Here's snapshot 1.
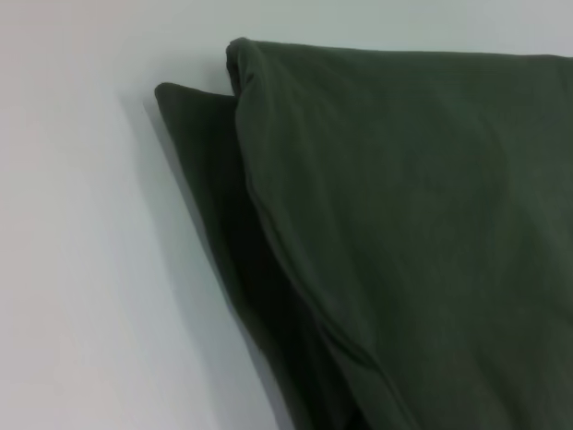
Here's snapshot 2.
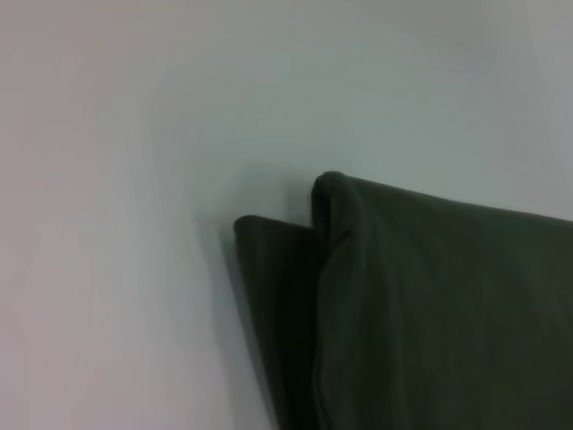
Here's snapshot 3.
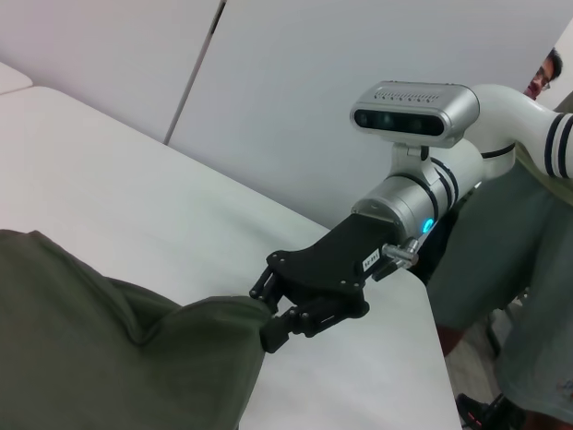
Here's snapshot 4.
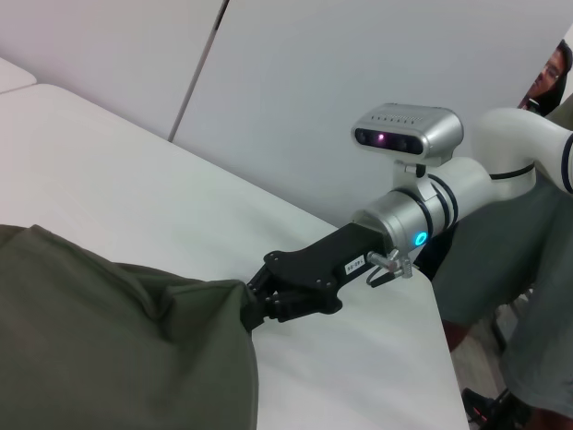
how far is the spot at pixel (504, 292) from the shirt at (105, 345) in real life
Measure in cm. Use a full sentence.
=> Taking depth into account, the shirt at (105, 345) and the spot at pixel (504, 292) are 85.8cm apart.
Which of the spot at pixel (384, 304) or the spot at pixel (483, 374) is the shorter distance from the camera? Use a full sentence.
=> When the spot at pixel (384, 304) and the spot at pixel (483, 374) are compared by distance to the camera, the closer is the spot at pixel (384, 304).
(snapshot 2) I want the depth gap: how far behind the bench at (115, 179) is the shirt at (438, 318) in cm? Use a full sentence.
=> The additional distance from the camera to the shirt at (438, 318), beyond the bench at (115, 179), is 3.7cm.
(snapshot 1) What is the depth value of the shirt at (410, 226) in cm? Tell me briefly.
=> The depth of the shirt at (410, 226) is 29.0cm.
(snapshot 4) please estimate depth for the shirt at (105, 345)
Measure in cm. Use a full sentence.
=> Relative to the camera, the shirt at (105, 345) sits at a depth of 39.5cm.
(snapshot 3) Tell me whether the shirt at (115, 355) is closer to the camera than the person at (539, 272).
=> yes
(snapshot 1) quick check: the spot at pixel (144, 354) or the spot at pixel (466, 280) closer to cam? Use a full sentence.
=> Comparing the spot at pixel (144, 354) with the spot at pixel (466, 280), the nearer to the camera is the spot at pixel (144, 354).
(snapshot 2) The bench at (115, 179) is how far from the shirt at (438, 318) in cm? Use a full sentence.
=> A straight line from the shirt at (438, 318) to the bench at (115, 179) would be 14.6cm long.
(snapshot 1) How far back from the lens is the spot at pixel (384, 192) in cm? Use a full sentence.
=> The spot at pixel (384, 192) lies at roughly 29.5cm from the camera.
